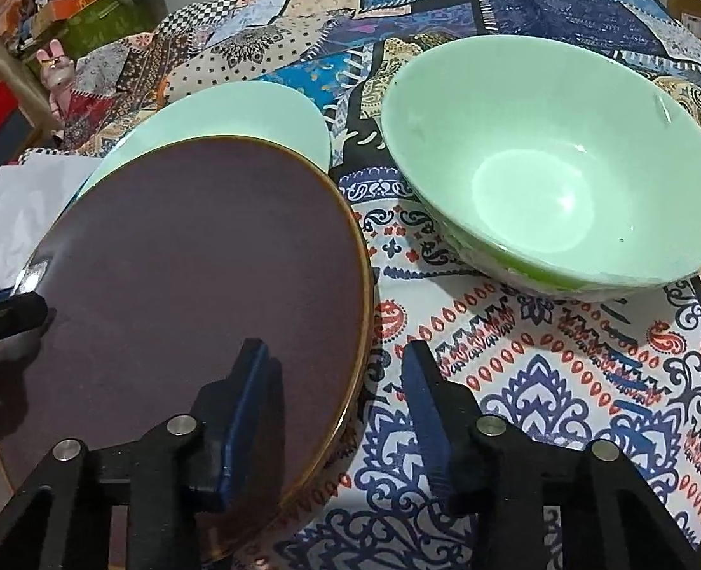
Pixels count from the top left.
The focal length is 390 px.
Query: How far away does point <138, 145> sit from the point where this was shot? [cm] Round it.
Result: 24
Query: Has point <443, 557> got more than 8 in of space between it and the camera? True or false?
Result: false
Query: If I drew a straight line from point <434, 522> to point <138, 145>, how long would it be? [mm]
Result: 284
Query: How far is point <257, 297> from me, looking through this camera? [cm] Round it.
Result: 14
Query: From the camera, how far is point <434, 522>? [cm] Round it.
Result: 10
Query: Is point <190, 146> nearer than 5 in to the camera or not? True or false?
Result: false
